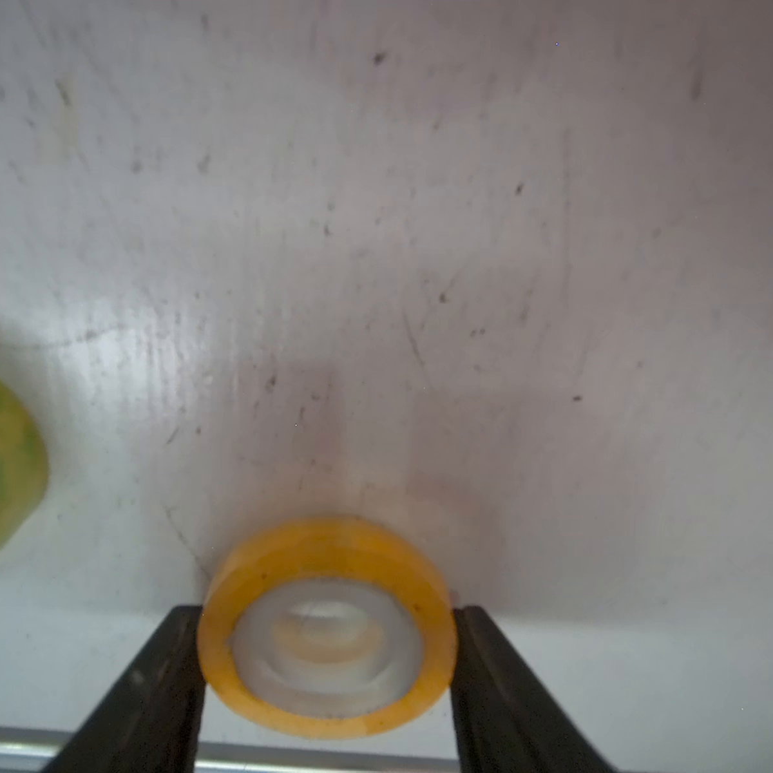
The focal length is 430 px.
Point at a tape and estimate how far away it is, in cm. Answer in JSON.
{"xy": [328, 623], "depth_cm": 9.9}
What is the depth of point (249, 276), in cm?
7.7
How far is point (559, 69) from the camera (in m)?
0.066
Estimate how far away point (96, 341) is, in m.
0.081
